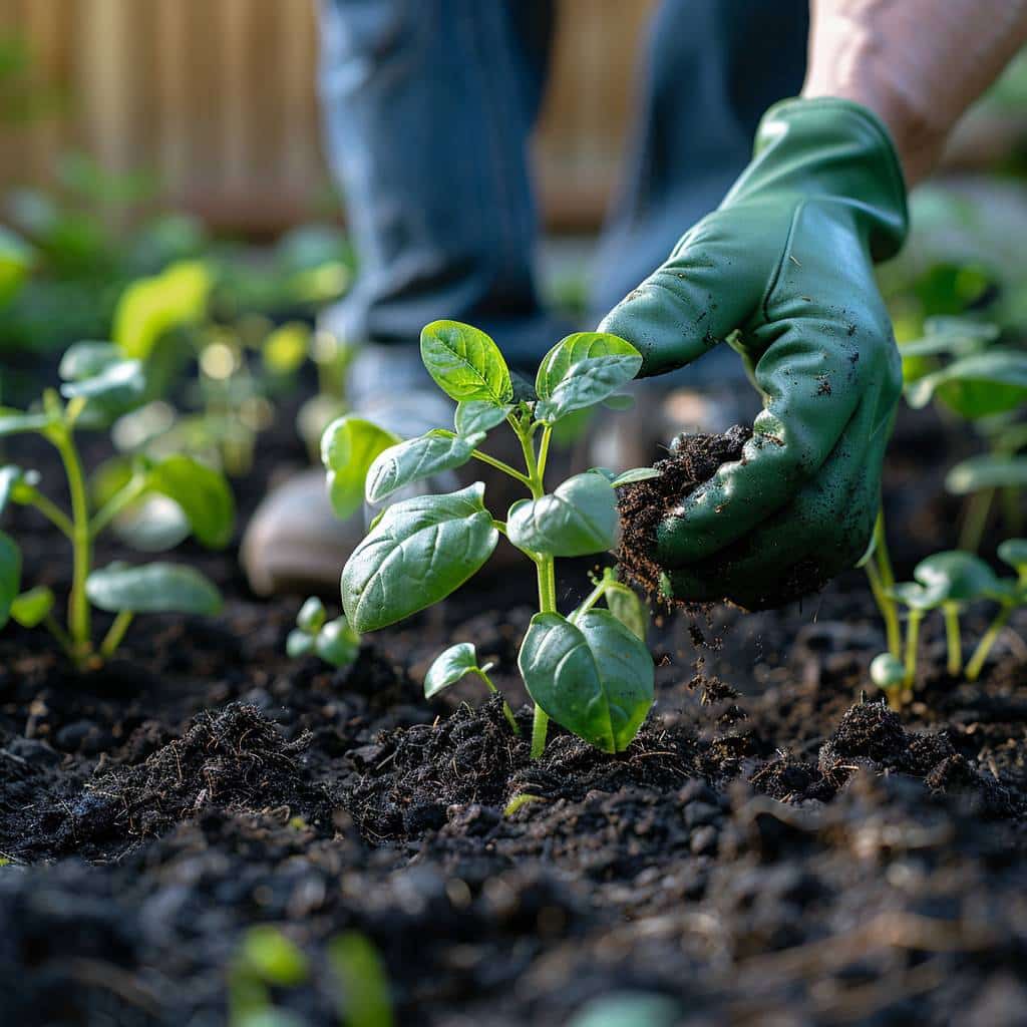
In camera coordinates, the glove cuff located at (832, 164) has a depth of 77 centimetres.
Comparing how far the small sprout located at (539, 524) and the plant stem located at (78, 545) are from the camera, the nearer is the small sprout.
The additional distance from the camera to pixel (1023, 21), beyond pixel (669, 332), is 14 centimetres.
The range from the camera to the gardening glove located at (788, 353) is 70 centimetres.
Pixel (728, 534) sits 68 centimetres from the camera.
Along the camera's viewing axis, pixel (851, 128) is 77 centimetres out.
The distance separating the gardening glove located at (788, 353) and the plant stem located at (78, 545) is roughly 36 centimetres.
